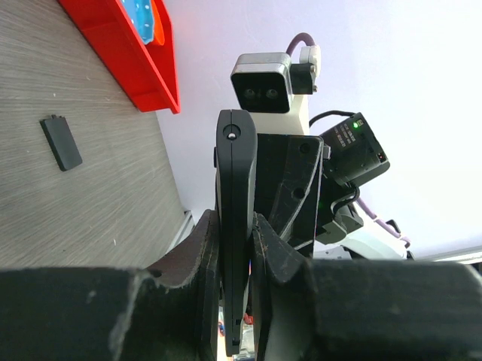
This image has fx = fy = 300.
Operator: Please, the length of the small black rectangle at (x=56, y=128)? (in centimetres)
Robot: 5.7 centimetres
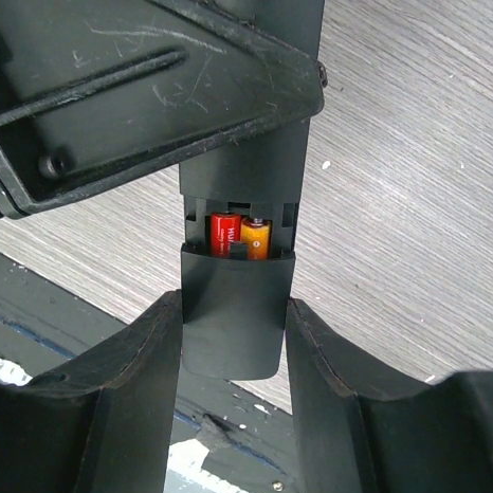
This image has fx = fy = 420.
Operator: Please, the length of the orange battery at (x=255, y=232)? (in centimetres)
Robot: 1.3 centimetres
